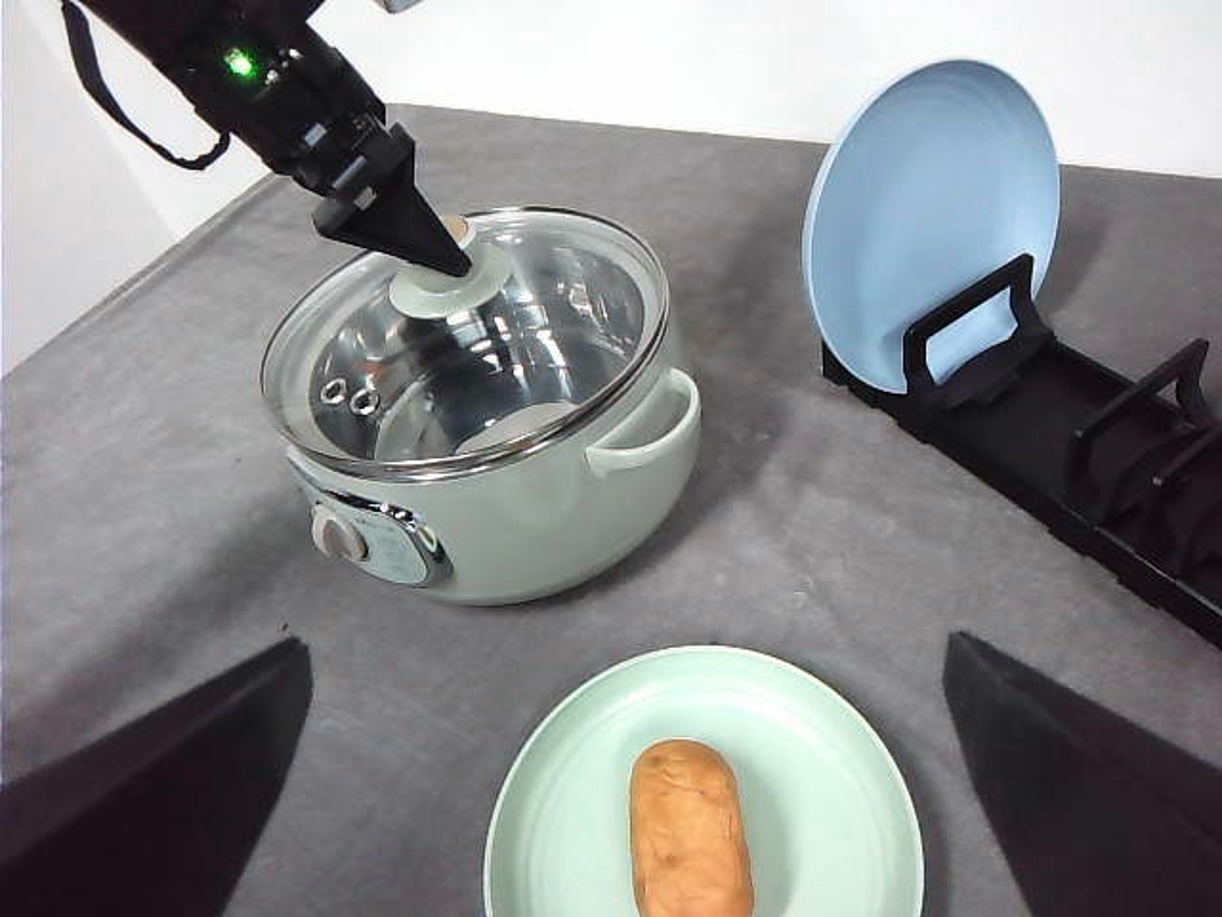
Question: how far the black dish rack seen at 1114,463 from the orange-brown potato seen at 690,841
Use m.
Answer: Approx. 0.336 meters

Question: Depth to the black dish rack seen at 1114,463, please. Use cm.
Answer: Approx. 50.9 centimeters

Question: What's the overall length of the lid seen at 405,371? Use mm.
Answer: Approx. 239 millimeters

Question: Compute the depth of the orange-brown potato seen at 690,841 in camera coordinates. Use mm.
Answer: Approx. 364 millimeters

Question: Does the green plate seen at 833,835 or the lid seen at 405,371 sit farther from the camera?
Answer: The lid

